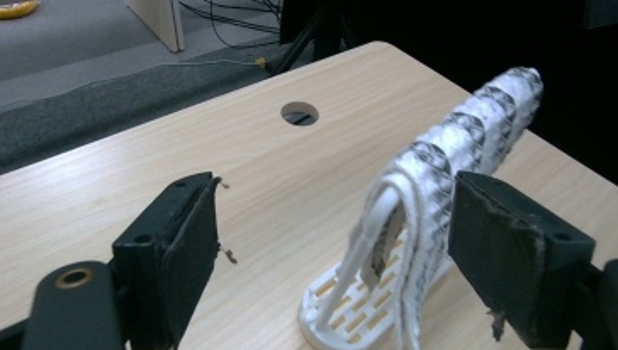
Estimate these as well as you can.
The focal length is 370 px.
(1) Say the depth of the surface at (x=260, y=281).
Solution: 321mm
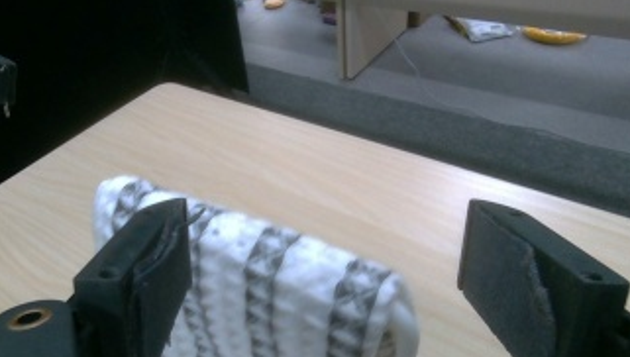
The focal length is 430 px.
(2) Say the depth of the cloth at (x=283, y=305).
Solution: 152mm
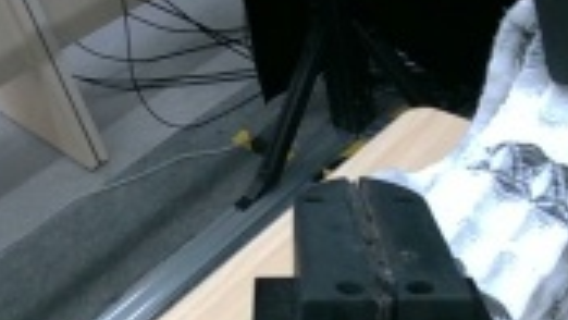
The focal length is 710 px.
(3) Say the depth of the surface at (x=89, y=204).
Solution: 1680mm
